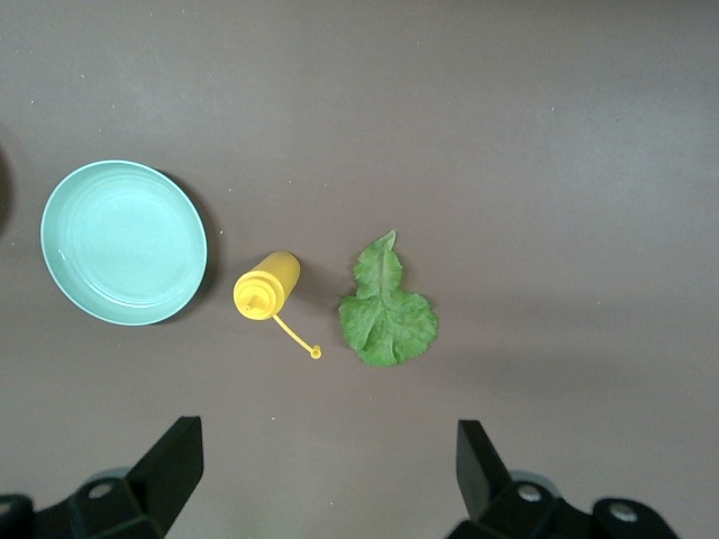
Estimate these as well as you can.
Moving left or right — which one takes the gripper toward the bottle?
left
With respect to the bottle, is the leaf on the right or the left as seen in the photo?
right
